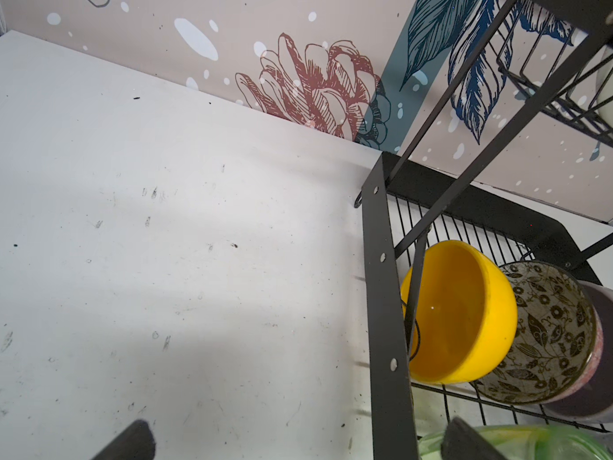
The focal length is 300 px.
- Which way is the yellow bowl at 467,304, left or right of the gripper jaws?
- In this image, the yellow bowl at 467,304 sits on the gripper's right.
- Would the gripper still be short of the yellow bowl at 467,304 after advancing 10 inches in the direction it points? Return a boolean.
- false
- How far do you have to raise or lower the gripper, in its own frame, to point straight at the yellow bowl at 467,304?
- The up/down offset of the yellow bowl at 467,304 from the tool axis, in the gripper frame, is 2.1 inches down.
